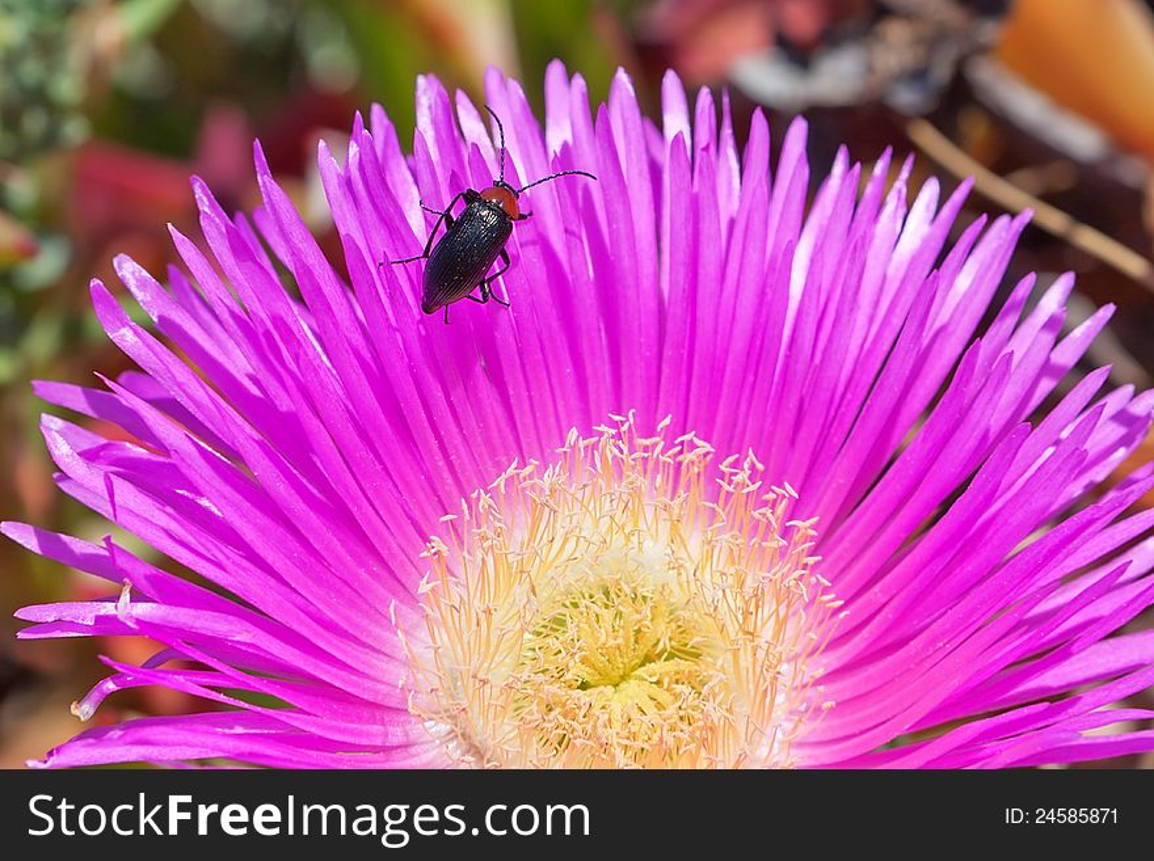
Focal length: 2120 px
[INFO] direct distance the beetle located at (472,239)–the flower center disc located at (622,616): 3.3 cm
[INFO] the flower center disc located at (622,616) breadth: 3.0 cm
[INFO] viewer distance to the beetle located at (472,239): 13.5 cm
